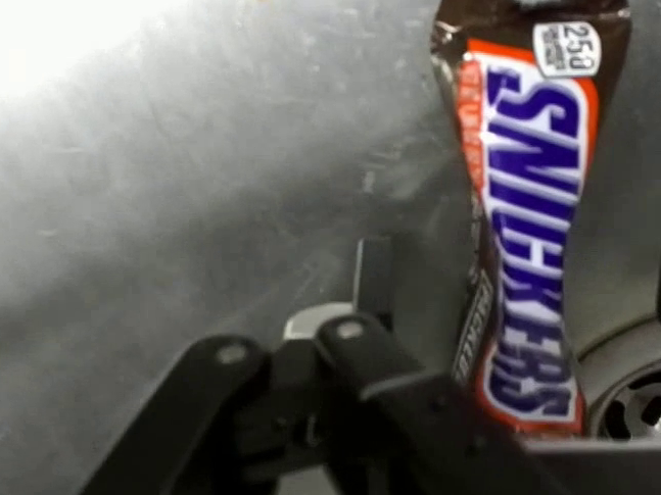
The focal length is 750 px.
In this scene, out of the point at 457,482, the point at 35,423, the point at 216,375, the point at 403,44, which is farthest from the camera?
the point at 35,423

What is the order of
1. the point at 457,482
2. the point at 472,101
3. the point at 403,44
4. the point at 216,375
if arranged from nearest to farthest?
1. the point at 457,482
2. the point at 216,375
3. the point at 472,101
4. the point at 403,44

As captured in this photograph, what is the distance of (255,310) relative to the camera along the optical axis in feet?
0.58

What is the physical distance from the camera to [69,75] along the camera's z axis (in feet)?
0.54

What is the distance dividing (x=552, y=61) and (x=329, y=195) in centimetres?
5.9

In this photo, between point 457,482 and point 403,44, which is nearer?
point 457,482

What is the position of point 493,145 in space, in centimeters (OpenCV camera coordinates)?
(3.0, -1.9, 13.6)

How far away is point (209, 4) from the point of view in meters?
0.16

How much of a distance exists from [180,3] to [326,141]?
0.04 meters

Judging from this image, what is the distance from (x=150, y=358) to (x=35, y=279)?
3.2 cm

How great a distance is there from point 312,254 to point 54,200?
0.06 m

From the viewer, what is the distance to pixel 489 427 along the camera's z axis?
0.289 ft

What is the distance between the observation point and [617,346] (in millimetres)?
172

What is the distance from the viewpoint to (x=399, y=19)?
156 millimetres

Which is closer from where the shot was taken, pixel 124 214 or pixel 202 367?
pixel 202 367

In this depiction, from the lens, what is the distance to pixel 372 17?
15.6 cm

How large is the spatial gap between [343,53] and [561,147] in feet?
0.17

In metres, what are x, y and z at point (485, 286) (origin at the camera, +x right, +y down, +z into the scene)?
(0.032, 0.008, 0.152)

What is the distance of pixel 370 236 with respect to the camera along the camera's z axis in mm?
168

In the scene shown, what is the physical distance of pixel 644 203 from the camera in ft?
0.54

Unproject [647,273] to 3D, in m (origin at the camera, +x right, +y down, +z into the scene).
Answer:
(0.073, 0.006, 0.168)

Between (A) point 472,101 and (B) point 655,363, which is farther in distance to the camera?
(B) point 655,363

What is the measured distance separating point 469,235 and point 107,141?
3.27 inches
